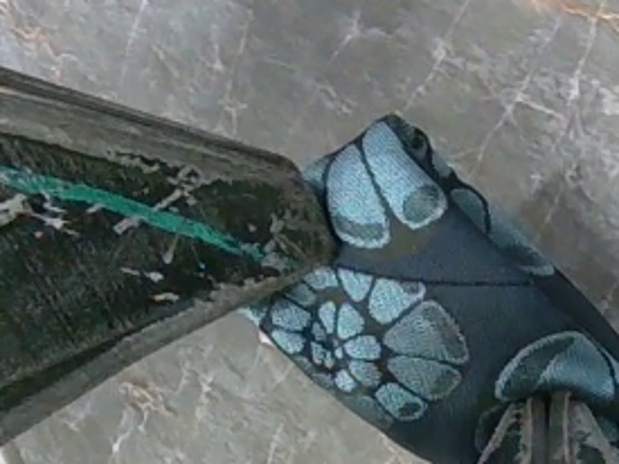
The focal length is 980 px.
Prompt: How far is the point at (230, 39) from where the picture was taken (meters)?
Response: Approximately 0.215m

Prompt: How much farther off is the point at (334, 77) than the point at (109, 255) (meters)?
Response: Approximately 0.068m

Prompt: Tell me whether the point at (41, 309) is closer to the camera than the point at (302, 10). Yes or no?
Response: Yes

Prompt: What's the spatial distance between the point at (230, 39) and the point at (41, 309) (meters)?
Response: Approximately 0.101m

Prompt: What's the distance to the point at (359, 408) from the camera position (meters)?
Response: Approximately 0.142m

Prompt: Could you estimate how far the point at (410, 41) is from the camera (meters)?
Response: Approximately 0.185m

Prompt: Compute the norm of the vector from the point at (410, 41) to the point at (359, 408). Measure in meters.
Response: Approximately 0.075m

